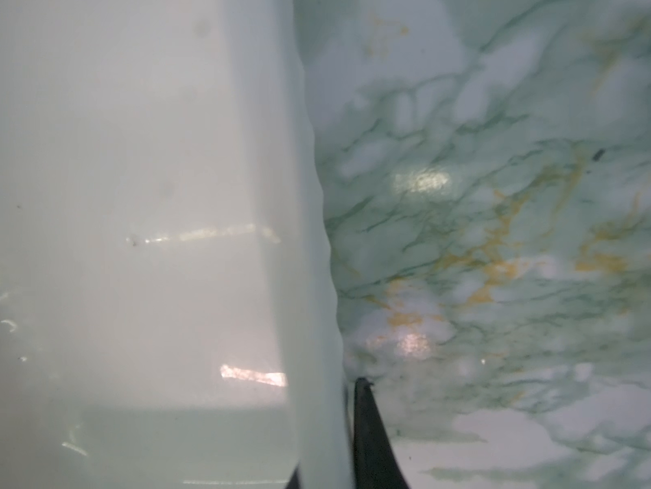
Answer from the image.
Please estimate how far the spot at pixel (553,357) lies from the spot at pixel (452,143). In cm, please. 8.9 cm
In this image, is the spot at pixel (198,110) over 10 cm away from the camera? no
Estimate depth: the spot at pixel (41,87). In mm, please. 86 mm
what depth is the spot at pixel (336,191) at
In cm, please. 9.4 cm
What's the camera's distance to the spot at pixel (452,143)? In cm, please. 8.6 cm
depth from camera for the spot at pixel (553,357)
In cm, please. 10.3 cm
